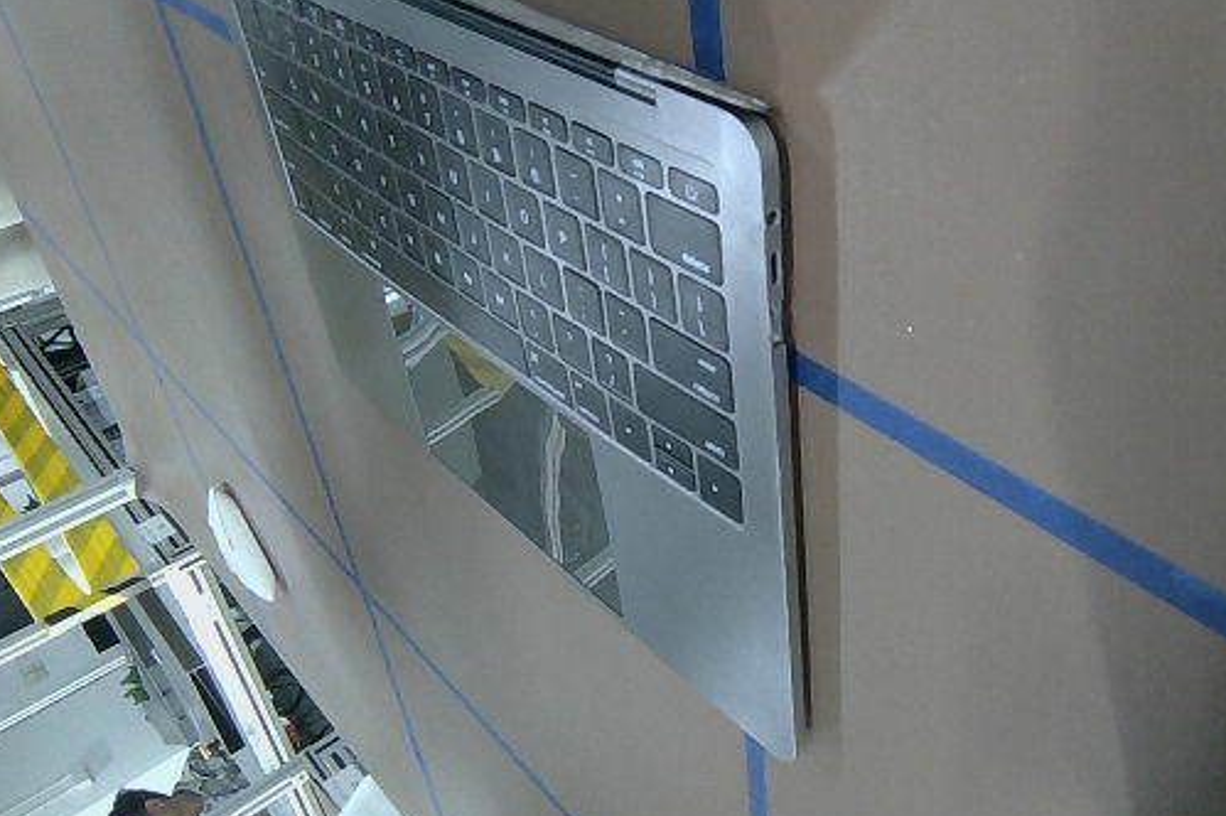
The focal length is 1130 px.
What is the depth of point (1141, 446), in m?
0.200
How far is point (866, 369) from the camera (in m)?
0.249
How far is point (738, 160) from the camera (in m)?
0.236
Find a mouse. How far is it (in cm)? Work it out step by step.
Pixel: (249, 564)
Edges: (211, 491), (266, 600)
Size in pixels = √((266 - 211)² + (600 - 491)²) = 122 px
True size ≈ 10.9 cm
Distance = focal length × true size / size in pixels = 1130 × 10.9 / 122 = 101.0 cm
